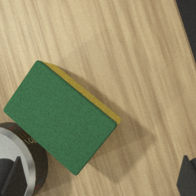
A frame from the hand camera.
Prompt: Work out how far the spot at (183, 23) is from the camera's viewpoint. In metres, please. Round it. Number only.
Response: 0.83

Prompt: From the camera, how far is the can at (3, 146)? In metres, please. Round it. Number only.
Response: 0.19

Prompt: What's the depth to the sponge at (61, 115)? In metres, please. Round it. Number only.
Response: 0.18

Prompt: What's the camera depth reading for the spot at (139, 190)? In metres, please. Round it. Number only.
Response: 0.20

